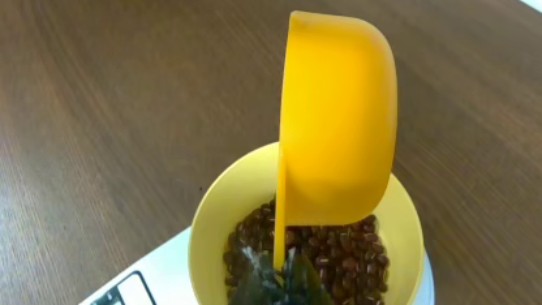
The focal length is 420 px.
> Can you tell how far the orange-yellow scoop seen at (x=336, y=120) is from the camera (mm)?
~100 millimetres
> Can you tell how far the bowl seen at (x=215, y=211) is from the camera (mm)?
~244 millimetres
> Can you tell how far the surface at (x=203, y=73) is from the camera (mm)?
~404 millimetres
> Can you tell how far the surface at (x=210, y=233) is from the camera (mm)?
~241 millimetres
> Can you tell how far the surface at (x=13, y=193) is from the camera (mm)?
~360 millimetres
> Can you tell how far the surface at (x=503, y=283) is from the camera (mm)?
~275 millimetres
